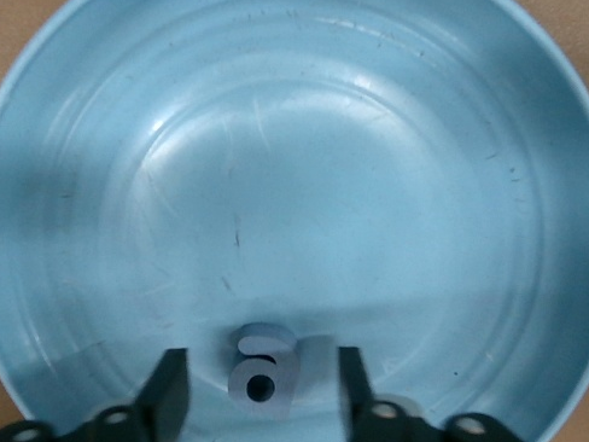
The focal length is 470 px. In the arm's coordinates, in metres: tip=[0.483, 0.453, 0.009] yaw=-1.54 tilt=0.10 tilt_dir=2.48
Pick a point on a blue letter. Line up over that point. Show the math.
Blue letter: at (263, 362)
Where the gripper would land: (261, 370)
Gap right in the picture ~ 0.001 m
Gap up in the picture ~ 0.003 m
Picture right, in the arm's axes = (cos(yaw), sin(yaw)) = (cos(-1.54), sin(-1.54)) = (0.031, -1.000)
Picture up, in the arm's axes = (-sin(yaw), cos(yaw)) = (1.000, 0.031)
Move = gap right * picture right + gap up * picture up = 0.001 * (0.031, -1.000) + 0.003 * (1.000, 0.031) = (0.003, -0.001) m
New position = tip + move = (0.483, 0.453) + (0.003, -0.001) = (0.486, 0.452) m
Length of the move = sqrt(0.003**2 + (-0.001)**2) = 0.003 m
Lined up to begin with (within 0.02 m)? 0.003 < 0.02, so yes
